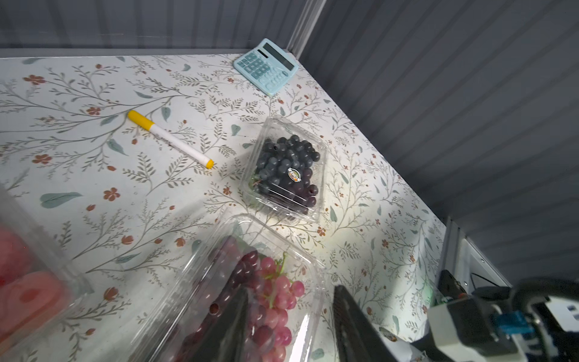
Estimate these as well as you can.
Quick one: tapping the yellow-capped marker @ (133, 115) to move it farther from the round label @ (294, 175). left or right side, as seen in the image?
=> right
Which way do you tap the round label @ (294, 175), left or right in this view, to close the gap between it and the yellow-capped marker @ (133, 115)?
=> left
